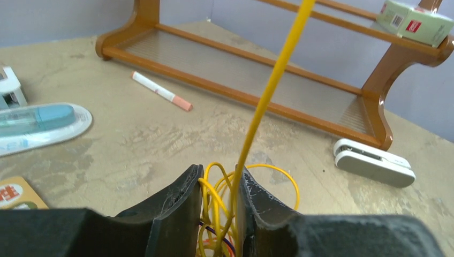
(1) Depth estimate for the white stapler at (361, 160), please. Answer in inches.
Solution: 12.0 inches.
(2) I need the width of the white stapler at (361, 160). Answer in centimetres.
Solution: 4.4 centimetres.
